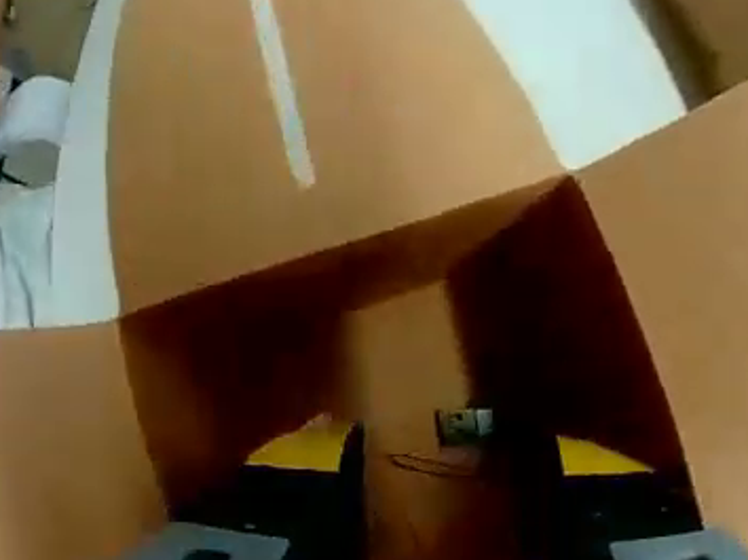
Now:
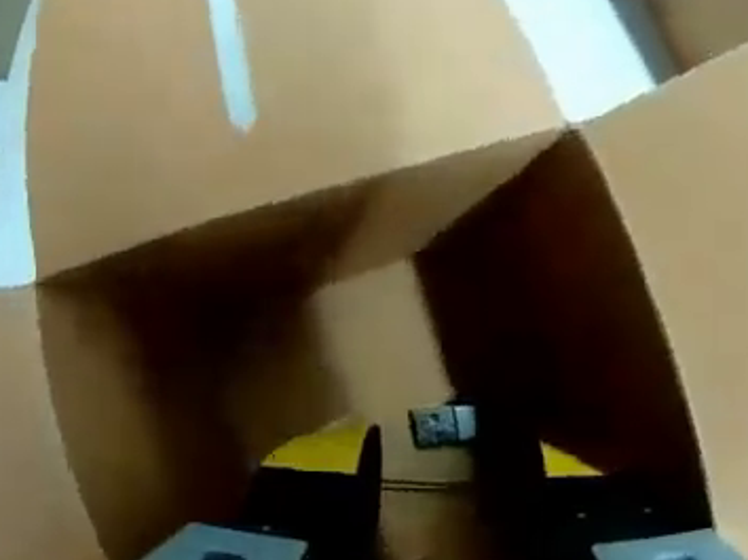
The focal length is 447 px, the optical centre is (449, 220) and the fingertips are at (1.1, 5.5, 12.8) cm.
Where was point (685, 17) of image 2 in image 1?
[722, 61]
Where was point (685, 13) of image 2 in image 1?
[723, 58]
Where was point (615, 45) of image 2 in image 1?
[656, 87]
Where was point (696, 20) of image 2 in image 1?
[731, 65]
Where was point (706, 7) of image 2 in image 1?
[743, 58]
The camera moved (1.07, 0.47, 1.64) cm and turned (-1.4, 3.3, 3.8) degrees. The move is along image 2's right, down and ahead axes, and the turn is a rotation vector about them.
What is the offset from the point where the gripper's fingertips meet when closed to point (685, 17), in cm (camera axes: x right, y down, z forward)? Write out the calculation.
Same point in image 1: (722, 61)
Lens distortion: too large to triangulate
Depth ≈ 16.1 cm
Right of the camera ≈ 10.3 cm
Down from the camera ≈ -8.9 cm
From the fingertips = (right, down, depth) - fingertips = (10.3, -8.9, 16.1) - (1.1, 5.5, 12.8) = (9.2, -14.4, 3.3) cm
Would closing now pinch that exact spot? no
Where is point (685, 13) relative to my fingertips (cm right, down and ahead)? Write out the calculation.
Same point in image 1: (723, 58)
Lens distortion: too large to triangulate
Depth ≈ 16.0 cm
Right of the camera ≈ 10.3 cm
Down from the camera ≈ -9.0 cm
From the fingertips = (right, down, depth) - fingertips = (10.3, -9.0, 16.0) - (1.1, 5.5, 12.8) = (9.2, -14.5, 3.2) cm
Would closing now pinch that exact spot? no
